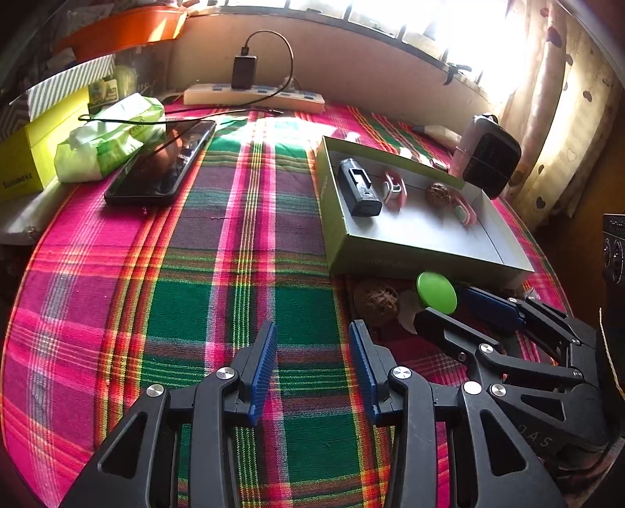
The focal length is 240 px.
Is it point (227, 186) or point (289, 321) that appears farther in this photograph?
point (227, 186)

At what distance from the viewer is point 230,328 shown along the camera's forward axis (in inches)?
4.84

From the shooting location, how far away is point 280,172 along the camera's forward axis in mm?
218

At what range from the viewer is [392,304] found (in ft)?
0.421

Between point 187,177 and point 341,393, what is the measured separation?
209 mm

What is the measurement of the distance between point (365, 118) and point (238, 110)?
26.4cm

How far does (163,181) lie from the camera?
0.539 feet

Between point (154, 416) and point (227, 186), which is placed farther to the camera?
point (227, 186)

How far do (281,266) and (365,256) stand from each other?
0.053 meters

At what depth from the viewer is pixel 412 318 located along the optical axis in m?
0.149

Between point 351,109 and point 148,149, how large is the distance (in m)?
0.432

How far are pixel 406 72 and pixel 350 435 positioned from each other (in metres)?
0.681

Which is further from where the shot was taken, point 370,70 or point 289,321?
point 370,70

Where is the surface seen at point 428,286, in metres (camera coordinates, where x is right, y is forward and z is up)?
(0.071, 0.135, -0.013)

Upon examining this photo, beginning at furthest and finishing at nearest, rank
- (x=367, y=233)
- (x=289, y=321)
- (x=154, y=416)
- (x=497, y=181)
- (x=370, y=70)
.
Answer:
(x=370, y=70) > (x=497, y=181) > (x=367, y=233) > (x=289, y=321) > (x=154, y=416)

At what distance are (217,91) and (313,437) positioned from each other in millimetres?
464

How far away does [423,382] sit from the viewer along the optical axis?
69 millimetres

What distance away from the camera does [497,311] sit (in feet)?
0.421

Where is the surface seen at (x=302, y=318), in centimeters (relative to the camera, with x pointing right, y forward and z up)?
(-0.6, 13.7, -3.0)

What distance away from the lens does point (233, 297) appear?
0.134 m

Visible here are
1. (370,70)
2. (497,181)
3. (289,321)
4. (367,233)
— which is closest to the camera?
(289,321)

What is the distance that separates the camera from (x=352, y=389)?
117mm

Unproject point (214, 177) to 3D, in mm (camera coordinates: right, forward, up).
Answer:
(-89, 195, 80)
